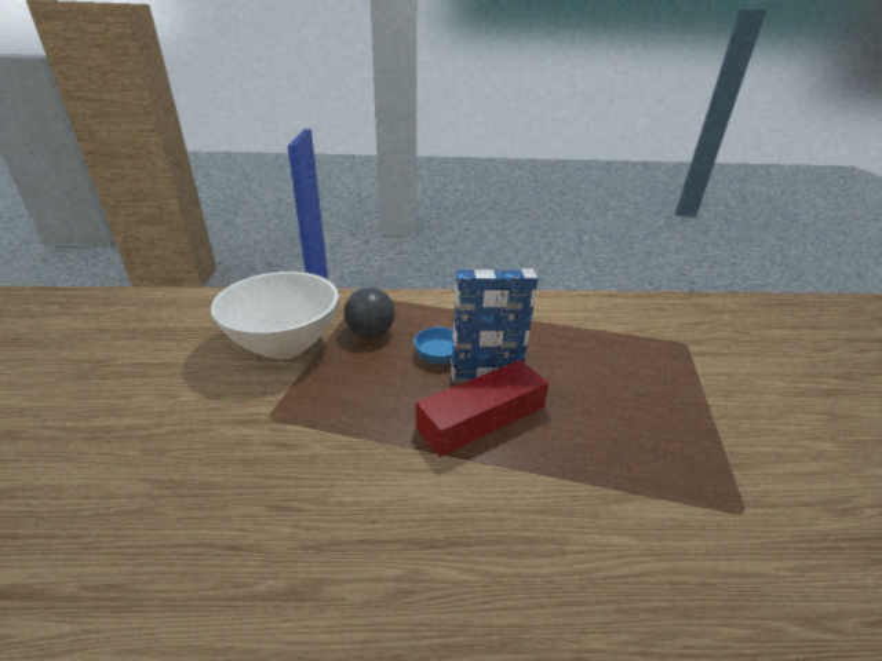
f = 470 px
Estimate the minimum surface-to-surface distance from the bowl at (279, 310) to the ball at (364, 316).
Roughly 0.014 m.
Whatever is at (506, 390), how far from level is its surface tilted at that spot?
Roughly 0 degrees.
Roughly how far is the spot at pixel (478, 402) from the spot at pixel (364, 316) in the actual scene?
Roughly 0.206 m.
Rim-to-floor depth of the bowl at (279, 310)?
Roughly 0.071 m.
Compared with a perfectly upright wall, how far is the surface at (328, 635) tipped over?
Roughly 90 degrees.
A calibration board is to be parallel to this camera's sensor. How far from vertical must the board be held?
Roughly 34 degrees.
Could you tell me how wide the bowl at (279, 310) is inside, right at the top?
Roughly 0.143 m.
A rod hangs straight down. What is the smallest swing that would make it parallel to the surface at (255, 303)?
Roughly 31 degrees.
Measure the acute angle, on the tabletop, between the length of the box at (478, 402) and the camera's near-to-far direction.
Roughly 56 degrees.
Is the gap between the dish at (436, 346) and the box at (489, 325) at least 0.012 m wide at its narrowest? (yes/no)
No.
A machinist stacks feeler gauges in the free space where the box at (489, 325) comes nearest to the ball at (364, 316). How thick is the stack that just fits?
Roughly 0.105 m.
